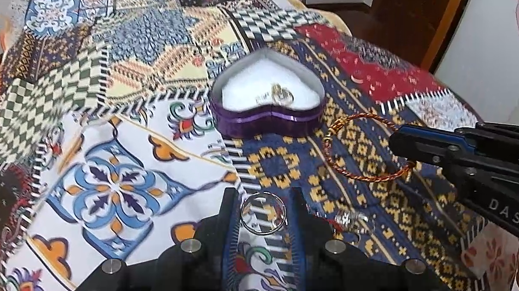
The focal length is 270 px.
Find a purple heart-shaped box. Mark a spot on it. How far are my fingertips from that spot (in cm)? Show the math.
Where the fingertips would meet: pixel (264, 199), depth ≈ 13.1 cm
Purple heart-shaped box: pixel (296, 119), depth ≈ 21.5 cm
Forward = object depth - fingertip depth = 21.5 - 13.1 = 8.4 cm
Right of the fingertips ≈ 2.6 cm
Down from the fingertips ≈ -4.3 cm
Straight-line distance = √(forward² + right² + down²) = √(8.4² + 2.6² + (-4.3)²) = 9.8 cm
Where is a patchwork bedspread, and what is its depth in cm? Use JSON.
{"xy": [107, 154], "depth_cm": 18.1}
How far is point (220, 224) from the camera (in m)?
0.093
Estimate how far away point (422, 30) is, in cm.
156.6
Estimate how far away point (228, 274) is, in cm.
7.4
